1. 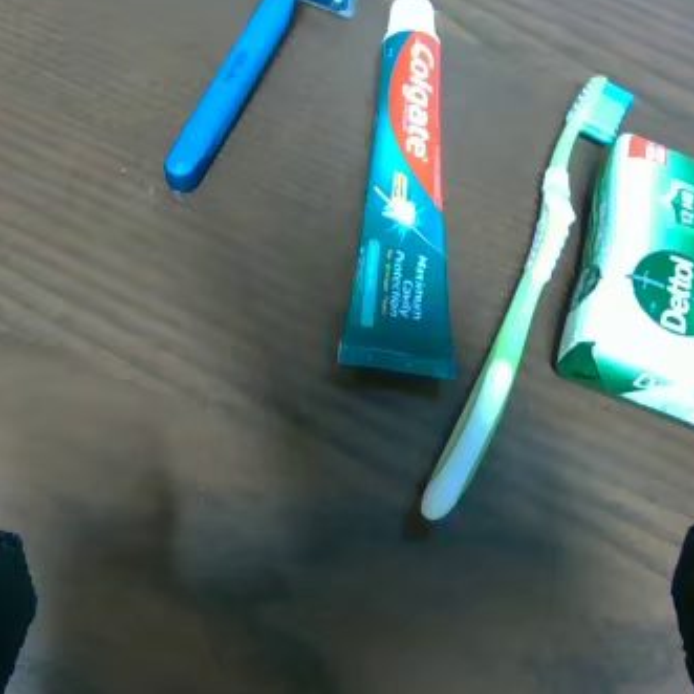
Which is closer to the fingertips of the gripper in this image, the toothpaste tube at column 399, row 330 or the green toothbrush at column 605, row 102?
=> toothpaste tube
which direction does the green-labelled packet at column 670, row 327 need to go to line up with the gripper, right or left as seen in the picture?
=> left
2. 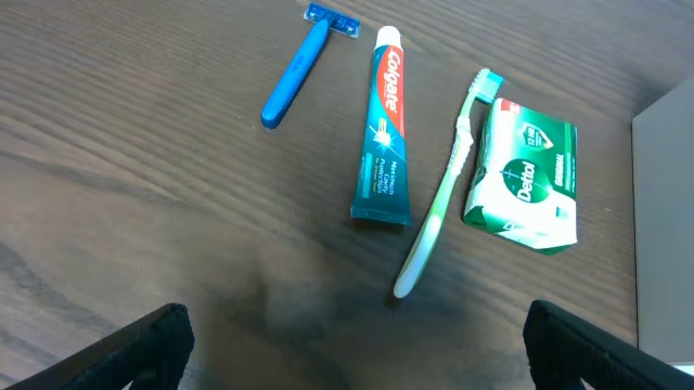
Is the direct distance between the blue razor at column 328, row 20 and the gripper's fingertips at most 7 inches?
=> no
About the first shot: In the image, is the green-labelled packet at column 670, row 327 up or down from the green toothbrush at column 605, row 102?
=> down
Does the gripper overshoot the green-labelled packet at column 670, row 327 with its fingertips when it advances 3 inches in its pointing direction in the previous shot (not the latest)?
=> no
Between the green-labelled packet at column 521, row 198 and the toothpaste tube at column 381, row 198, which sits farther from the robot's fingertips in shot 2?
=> green-labelled packet
